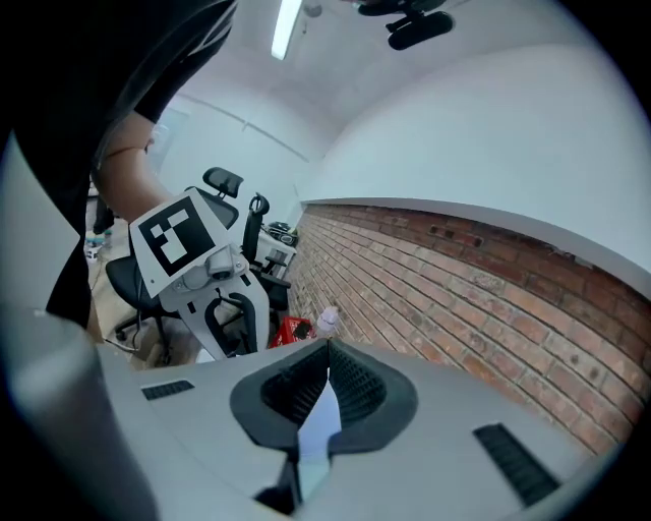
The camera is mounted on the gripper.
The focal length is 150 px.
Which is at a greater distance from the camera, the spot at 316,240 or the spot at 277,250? The spot at 277,250.
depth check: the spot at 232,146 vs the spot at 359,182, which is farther The spot at 232,146.
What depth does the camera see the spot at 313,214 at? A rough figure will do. 2.2 metres.
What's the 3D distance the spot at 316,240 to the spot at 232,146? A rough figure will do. 2.4 metres.
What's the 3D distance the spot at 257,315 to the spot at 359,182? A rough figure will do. 1.1 metres.
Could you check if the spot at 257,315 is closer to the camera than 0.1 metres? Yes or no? No.
